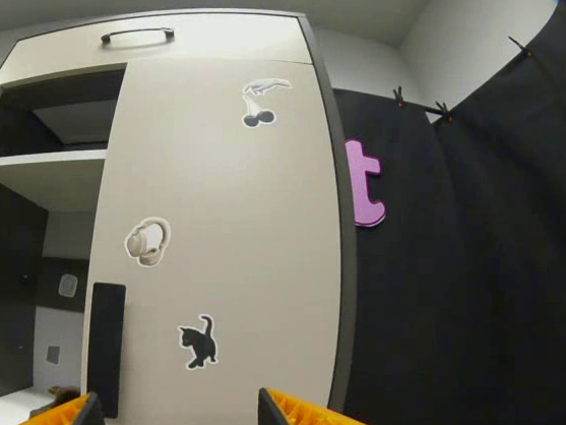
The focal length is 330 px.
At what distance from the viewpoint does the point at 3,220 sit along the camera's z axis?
381 mm

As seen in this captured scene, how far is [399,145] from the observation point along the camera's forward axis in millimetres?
943

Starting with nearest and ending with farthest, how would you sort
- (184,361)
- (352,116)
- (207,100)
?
(184,361) < (207,100) < (352,116)

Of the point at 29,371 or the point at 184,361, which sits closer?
the point at 184,361

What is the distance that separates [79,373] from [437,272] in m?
0.903

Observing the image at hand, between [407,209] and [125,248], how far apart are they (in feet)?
2.569

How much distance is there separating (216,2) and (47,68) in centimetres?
183.9

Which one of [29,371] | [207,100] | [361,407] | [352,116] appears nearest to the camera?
[207,100]

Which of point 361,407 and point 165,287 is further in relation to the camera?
point 361,407

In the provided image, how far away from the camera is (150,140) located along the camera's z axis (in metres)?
0.303

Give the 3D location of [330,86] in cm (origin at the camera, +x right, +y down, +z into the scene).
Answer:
(6.8, -16.8, 36.4)

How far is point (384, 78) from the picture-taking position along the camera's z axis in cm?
181.0

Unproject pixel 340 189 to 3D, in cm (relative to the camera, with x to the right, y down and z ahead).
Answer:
(5.6, -2.5, 30.8)

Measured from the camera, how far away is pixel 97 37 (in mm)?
383

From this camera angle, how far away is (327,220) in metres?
0.294

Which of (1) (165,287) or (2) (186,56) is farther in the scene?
(2) (186,56)

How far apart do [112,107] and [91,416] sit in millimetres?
518

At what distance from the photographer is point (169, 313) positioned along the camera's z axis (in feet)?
0.793

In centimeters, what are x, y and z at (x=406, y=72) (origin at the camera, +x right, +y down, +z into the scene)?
(91.5, -104.3, 189.8)

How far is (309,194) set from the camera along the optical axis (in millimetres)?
301

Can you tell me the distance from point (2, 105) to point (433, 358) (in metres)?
1.122

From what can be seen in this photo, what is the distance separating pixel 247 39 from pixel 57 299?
0.632 meters

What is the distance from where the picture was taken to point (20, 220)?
1.430 feet
